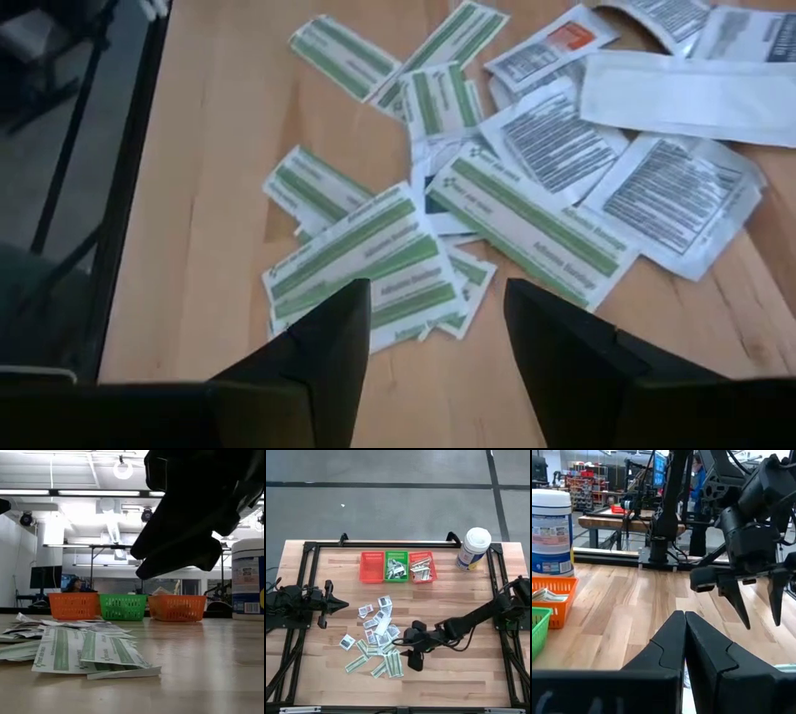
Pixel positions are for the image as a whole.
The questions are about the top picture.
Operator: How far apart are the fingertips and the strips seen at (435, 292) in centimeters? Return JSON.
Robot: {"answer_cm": 6.7}
